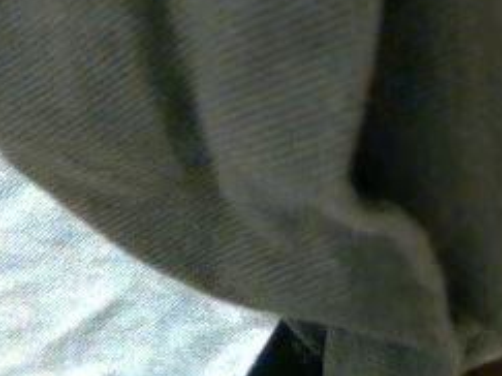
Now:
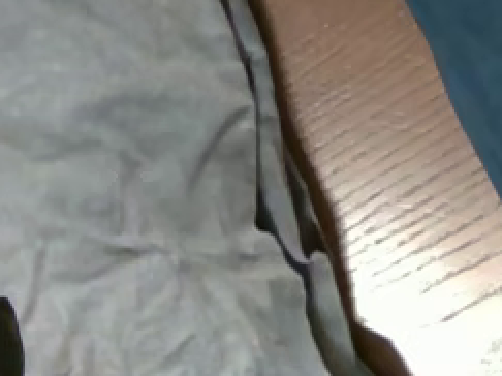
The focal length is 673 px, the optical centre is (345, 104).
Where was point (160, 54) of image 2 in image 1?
out of view
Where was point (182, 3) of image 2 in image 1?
out of view
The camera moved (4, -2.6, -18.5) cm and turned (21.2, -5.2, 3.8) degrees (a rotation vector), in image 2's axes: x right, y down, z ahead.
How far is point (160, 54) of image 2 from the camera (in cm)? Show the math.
Same point in image 1: out of view, so can't triangulate
Depth ≈ 25.1 cm
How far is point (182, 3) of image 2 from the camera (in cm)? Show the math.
Same point in image 1: out of view, so can't triangulate
Depth ≈ 24.5 cm
